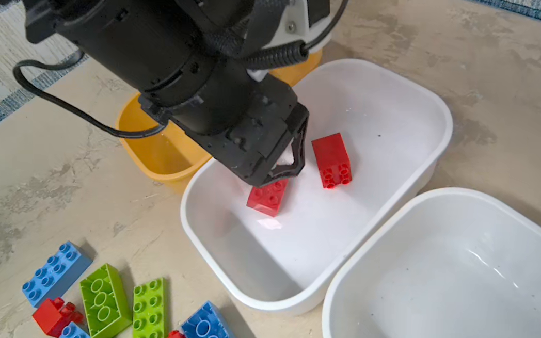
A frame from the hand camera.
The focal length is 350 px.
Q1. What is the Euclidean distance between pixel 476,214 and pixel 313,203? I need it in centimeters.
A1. 15.4 cm.

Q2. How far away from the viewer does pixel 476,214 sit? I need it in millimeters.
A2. 260 mm.

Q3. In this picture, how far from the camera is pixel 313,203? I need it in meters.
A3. 0.363 m.

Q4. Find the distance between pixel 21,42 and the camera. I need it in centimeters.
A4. 66.4 cm.

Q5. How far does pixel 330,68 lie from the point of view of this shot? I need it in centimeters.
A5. 37.8 cm.

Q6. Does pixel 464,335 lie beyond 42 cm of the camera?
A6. No.

